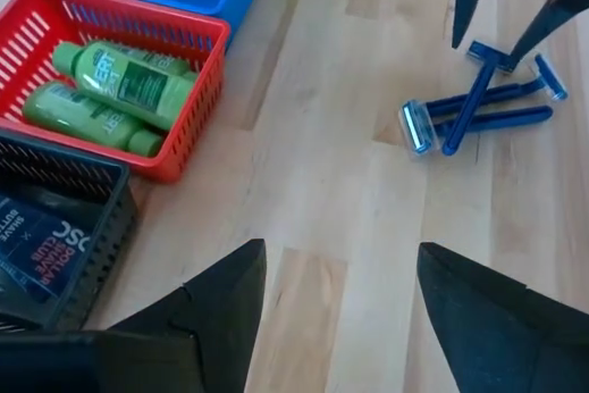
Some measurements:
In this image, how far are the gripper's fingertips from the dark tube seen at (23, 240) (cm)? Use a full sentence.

From the end effector fingertips to the dark tube seen at (23, 240) it is 20.3 cm.

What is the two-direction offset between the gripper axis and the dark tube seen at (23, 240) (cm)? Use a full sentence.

In the gripper frame, pointing the fingers straight at the dark tube seen at (23, 240) calls for a shift of 17.7 cm left and 4.3 cm down.

